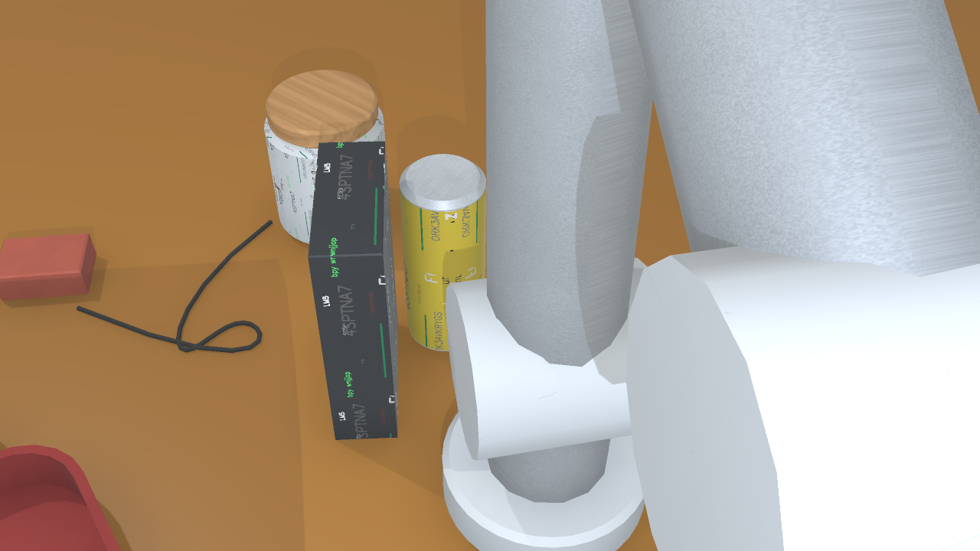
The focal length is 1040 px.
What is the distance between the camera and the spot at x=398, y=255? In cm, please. It's roughly 77.2 cm from the lens.
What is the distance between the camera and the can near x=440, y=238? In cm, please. It's roughly 62.7 cm from the lens.
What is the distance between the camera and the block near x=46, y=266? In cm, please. It's roughly 72.4 cm from the lens.
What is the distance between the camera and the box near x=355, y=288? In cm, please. It's roughly 55.7 cm from the lens.
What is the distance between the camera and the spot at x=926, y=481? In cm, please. It's roughly 19.0 cm from the lens.
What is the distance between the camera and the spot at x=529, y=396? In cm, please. It's roughly 49.9 cm from the lens.
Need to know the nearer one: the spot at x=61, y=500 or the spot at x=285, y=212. Pretty sure it's the spot at x=61, y=500.
